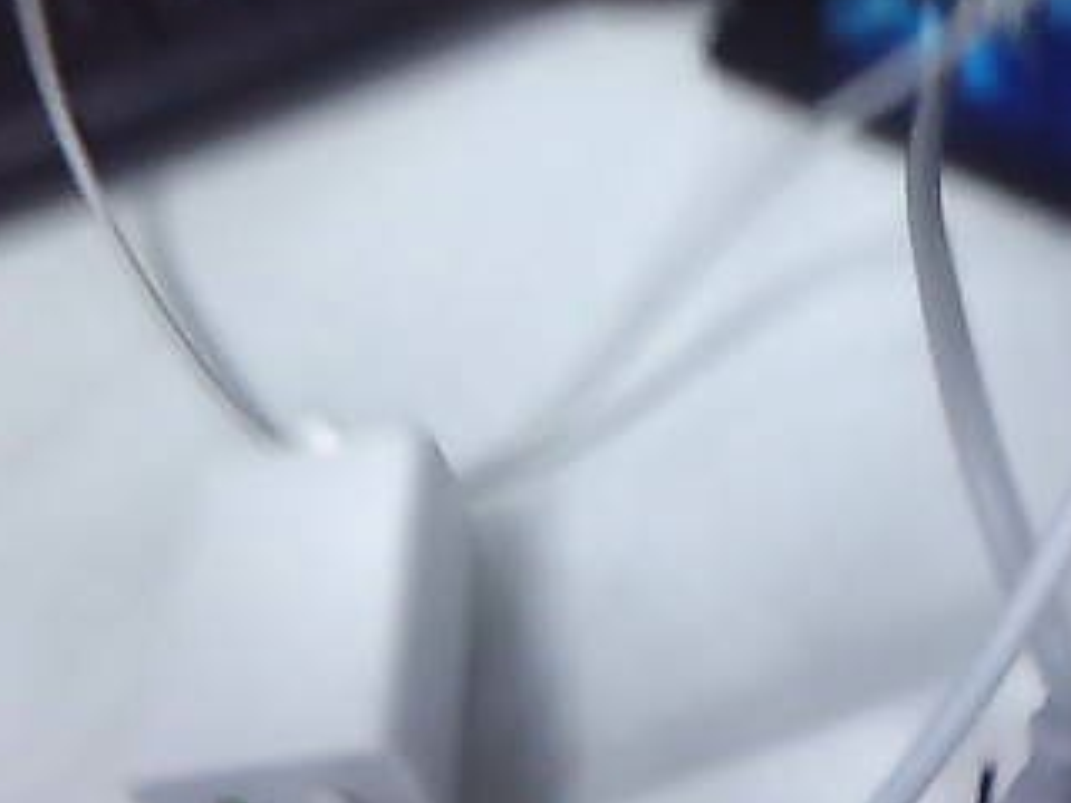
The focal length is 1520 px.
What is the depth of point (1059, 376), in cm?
29.1
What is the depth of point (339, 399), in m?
0.318
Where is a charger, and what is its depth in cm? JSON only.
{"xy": [309, 664], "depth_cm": 24.2}
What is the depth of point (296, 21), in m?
0.339
